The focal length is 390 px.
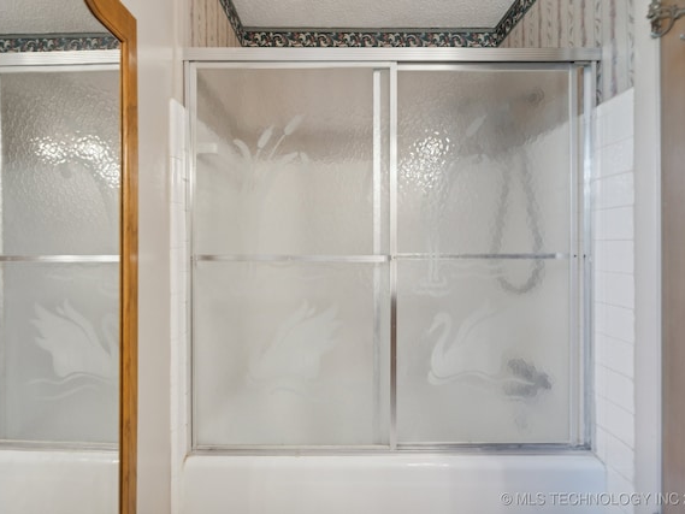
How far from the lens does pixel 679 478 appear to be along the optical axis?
1.04m

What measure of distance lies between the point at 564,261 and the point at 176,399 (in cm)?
139

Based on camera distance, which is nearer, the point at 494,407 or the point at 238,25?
the point at 494,407

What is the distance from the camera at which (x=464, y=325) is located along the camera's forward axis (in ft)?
4.47

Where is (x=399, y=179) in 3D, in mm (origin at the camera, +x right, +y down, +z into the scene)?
(195, -267, 1347)

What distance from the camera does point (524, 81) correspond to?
1.36 metres

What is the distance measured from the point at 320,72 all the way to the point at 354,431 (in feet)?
4.13

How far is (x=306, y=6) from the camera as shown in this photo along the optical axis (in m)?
1.89

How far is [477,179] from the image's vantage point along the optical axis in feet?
4.42

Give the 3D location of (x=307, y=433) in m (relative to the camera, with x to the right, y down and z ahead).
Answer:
(-0.12, 0.63, 1.36)

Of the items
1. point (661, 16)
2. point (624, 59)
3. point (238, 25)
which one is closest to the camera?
point (661, 16)

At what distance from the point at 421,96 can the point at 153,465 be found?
1.43 metres

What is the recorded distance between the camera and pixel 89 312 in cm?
78

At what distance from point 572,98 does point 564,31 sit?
358mm

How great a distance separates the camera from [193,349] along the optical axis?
1.34 metres

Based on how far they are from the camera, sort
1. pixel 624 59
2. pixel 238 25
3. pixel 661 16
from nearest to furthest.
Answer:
pixel 661 16 < pixel 624 59 < pixel 238 25

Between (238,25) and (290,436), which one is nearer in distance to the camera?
(290,436)

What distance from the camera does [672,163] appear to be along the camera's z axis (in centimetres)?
106

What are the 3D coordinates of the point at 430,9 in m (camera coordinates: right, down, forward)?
(0.44, -1.23, 1.93)

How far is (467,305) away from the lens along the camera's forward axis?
1361 mm

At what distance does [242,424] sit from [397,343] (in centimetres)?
62

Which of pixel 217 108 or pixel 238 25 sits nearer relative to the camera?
pixel 217 108

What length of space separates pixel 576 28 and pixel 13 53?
5.51 feet
